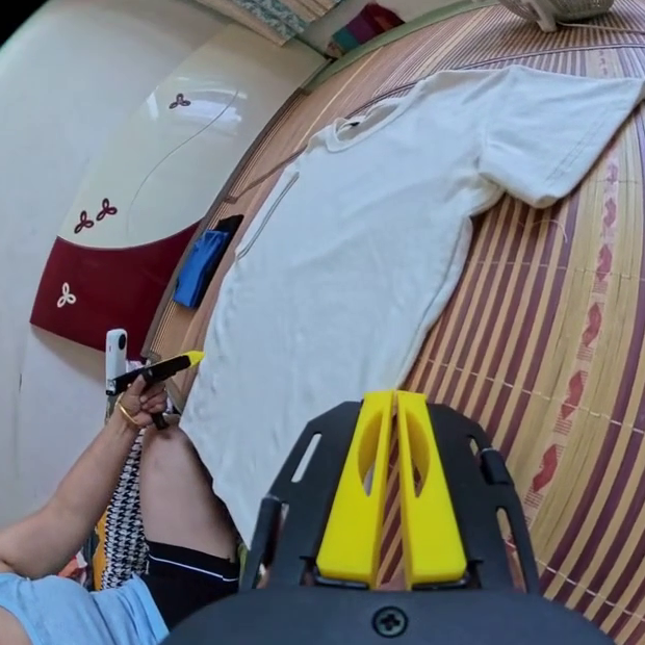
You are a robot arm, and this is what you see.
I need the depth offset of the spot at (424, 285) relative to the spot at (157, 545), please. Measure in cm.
-31.1 centimetres
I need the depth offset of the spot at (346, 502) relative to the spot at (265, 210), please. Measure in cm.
-57.0 centimetres
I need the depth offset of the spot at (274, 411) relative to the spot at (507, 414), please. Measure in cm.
19.9 centimetres
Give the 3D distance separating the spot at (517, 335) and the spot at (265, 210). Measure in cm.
59.7 centimetres
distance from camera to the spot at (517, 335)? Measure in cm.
14.9 centimetres
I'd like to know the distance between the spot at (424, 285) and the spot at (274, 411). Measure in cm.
22.3 centimetres
